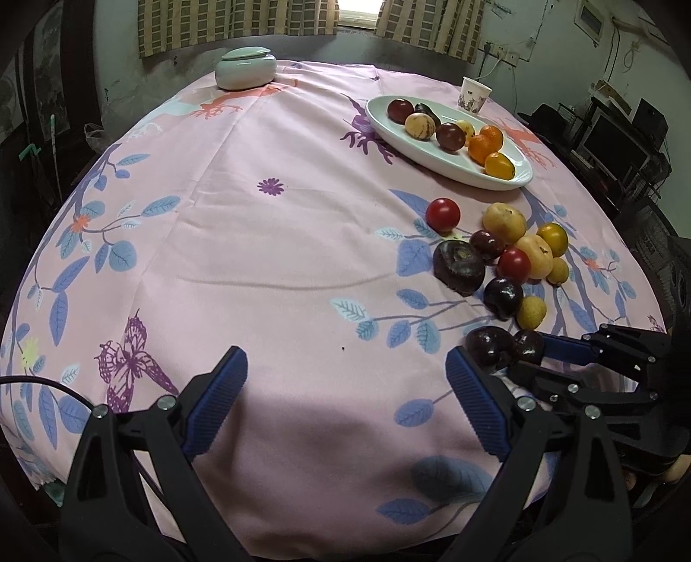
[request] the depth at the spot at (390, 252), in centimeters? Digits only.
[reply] 19.9
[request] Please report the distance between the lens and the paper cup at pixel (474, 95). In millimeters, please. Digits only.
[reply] 438
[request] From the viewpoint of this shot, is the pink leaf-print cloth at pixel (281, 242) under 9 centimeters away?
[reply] no
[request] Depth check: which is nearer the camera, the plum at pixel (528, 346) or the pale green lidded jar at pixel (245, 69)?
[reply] plum
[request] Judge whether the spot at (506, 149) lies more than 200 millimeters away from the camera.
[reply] yes
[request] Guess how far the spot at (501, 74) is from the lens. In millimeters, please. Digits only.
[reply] 894
